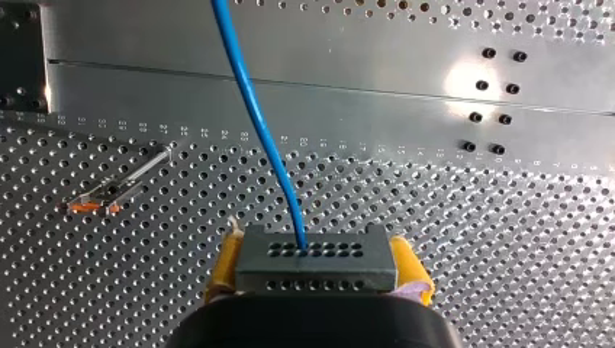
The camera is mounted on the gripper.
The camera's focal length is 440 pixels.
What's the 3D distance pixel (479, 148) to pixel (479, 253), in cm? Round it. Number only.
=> 12
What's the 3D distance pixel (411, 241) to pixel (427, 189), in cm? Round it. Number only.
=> 6
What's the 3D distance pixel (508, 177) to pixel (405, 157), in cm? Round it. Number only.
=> 11
